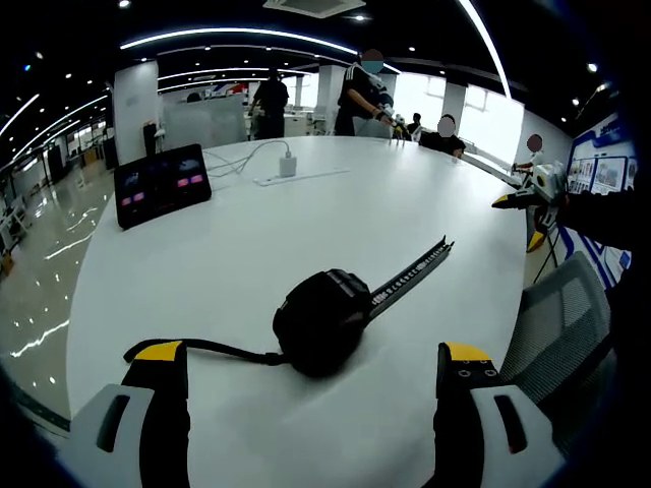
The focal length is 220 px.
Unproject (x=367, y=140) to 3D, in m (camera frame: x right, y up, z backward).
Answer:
(0.329, 0.710, -1.291)

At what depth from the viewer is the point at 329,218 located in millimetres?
406

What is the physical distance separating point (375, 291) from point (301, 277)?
0.10m

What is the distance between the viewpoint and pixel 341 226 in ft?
1.27

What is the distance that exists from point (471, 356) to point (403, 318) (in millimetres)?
169

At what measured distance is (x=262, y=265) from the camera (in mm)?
290

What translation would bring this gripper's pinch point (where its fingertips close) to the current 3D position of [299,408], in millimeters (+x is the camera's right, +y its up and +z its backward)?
(-20, -85, -36)

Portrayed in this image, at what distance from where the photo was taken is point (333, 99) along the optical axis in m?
5.13

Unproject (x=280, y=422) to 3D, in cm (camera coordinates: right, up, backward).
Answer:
(-3.3, -15.3, -13.8)

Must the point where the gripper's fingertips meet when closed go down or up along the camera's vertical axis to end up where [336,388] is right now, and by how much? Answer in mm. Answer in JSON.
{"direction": "down", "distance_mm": 75}

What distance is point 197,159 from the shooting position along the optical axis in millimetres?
414

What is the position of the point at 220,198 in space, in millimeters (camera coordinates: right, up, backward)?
(-221, 108, -441)

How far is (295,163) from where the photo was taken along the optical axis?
1.765 ft

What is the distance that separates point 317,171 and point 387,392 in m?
0.60

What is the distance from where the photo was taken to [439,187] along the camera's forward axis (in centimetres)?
67.6

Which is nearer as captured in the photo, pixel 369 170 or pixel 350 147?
pixel 369 170

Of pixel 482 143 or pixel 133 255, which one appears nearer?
pixel 133 255

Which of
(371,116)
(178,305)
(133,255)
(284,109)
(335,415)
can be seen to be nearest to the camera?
(335,415)

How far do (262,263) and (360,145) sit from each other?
1.04 meters

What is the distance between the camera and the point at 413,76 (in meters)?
4.26

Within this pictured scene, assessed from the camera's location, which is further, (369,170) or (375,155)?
(375,155)

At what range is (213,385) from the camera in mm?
152

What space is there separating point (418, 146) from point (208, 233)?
5.866 ft

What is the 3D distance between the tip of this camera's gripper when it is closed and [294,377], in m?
0.09

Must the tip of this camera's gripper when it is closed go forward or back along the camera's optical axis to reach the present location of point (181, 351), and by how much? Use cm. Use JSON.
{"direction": "back", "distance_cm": 2.7}

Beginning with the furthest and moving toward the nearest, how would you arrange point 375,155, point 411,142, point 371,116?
point 411,142, point 371,116, point 375,155

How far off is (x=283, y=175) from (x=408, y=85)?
658.3 centimetres
